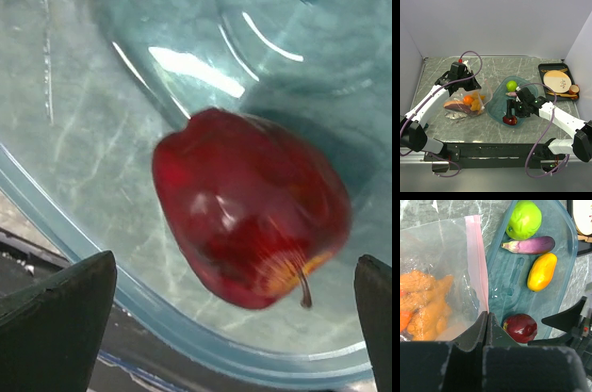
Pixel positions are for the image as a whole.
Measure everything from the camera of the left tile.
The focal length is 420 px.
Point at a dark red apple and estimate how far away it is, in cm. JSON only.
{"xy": [249, 218], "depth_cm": 15.6}
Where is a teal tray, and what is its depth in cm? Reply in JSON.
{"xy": [5, 117], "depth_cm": 27.7}
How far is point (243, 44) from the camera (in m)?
0.20
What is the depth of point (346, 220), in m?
0.17
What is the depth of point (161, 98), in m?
0.23
